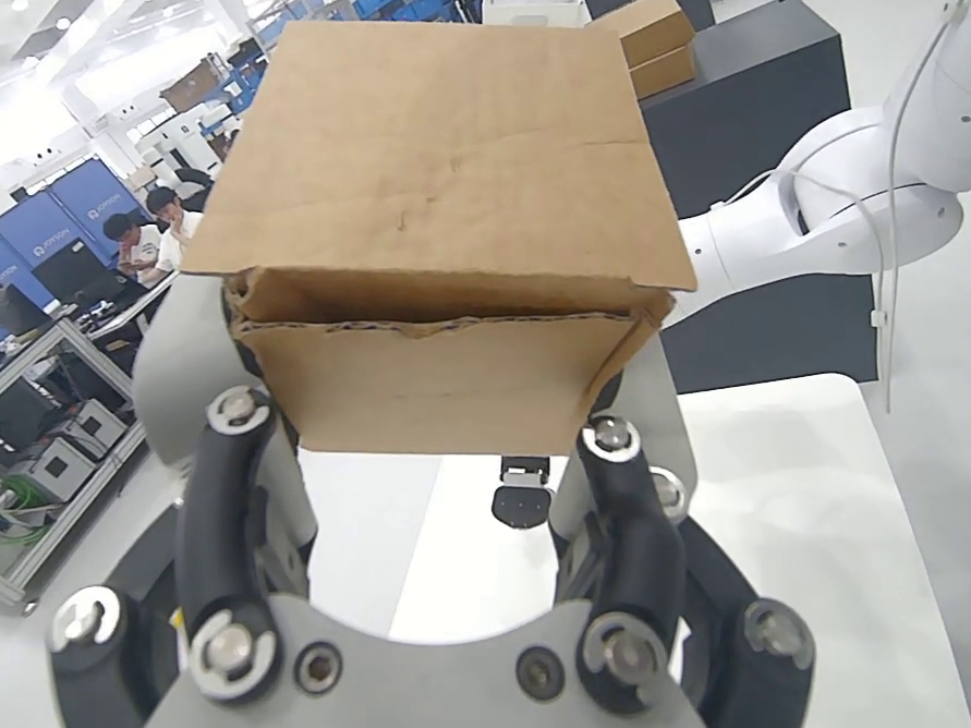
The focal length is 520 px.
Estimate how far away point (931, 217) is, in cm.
35.9
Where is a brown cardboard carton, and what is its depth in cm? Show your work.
Location: (441, 233)
Endpoints: (197, 233), (682, 243)
Apparent size = √((682 − 197)² + (243 − 233)²) = 485 px
Real size ≈ 8.3 cm
Distance = focal length × real size ÷ apparent size = 520 × 8.3 ÷ 485 = 8.9 cm
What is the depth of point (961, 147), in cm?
31.0
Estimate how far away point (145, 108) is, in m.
7.012
